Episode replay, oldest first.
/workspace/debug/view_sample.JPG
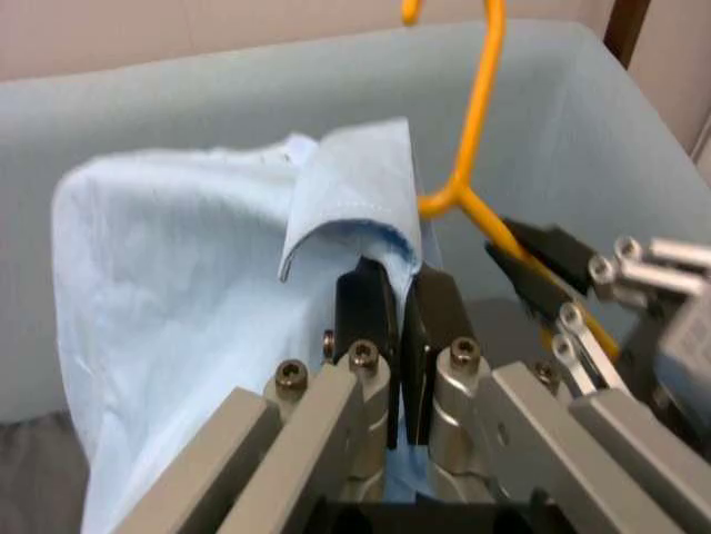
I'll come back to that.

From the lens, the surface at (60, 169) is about 48.1 cm away.
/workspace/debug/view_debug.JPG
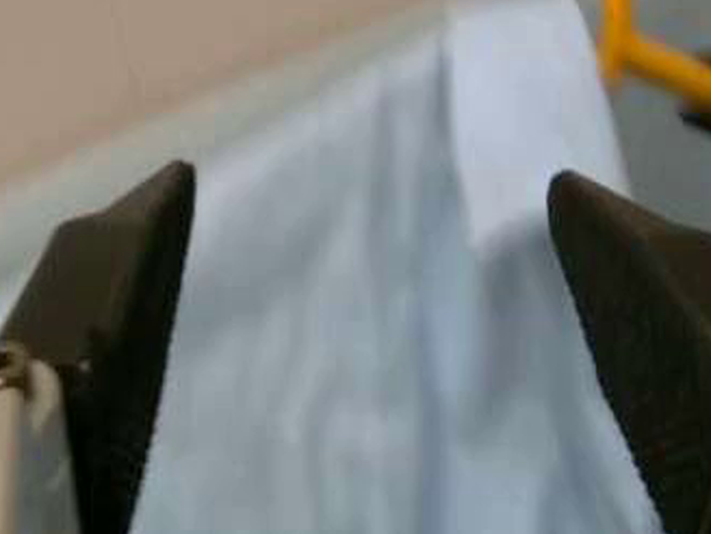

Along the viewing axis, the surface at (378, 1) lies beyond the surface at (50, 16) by 11.8 cm.
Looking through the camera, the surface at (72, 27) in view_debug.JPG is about 60.3 cm away.
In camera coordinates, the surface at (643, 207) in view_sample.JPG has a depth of 47.2 cm.
